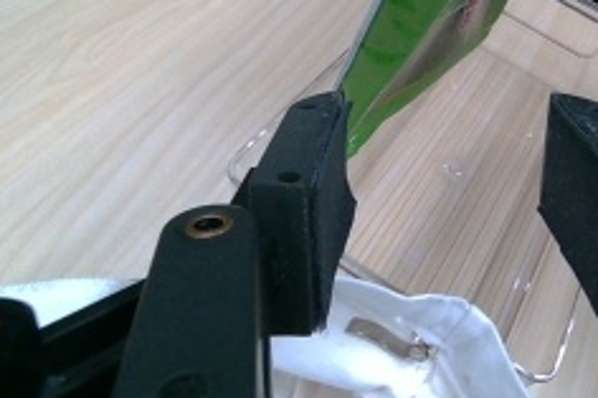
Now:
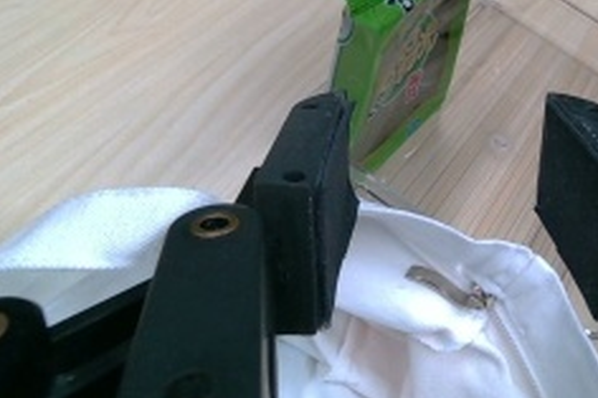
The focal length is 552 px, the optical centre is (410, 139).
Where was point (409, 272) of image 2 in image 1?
[349, 327]
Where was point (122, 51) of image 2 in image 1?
[60, 101]
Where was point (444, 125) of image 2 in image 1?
[398, 155]
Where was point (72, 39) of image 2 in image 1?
[5, 91]
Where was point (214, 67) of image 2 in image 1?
[156, 110]
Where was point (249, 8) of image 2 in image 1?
[193, 45]
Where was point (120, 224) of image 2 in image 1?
hidden
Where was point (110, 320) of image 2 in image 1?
on the gripper
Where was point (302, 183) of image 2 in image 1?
on the gripper
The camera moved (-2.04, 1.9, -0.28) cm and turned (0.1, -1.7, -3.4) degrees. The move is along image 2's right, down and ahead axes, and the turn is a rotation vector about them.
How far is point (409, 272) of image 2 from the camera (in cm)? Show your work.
Same point in image 1: (349, 327)
Lens distortion: small
Corrected for the turn = (349, 327) rotated by (-0.1, 1.7, 3.4) degrees = (354, 324)
Shift in x = 354 − 409 = -55 px
Pixels from centre = 354 − 410 = -56 px
Depth = (focal length × move right − pixels from centre × move ahead) ÷ shift = (552 × (-2.04) − (-56) × (-0.28)) ÷ (-55) = (-1126.08 − 15.68) ÷ (-55) = -1141.76 ÷ (-55) = 20.8 cm
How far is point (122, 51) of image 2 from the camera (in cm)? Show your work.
Same point in image 1: (60, 101)
Lens distortion: small
Corrected for the turn = (60, 101) rotated by (-0.1, 1.7, 3.4) degrees = (85, 83)
Shift in x = 85 − 122 = -37 px
Pixels from centre = 85 − 410 = -325 px
Depth = (focal length × move right − pixels from centre × move ahead) ÷ shift = (552 × (-2.04) − (-325) × (-0.28)) ÷ (-37) = (-1126.08 − 91) ÷ (-37) = -1217.08 ÷ (-37) = 32.9 cm
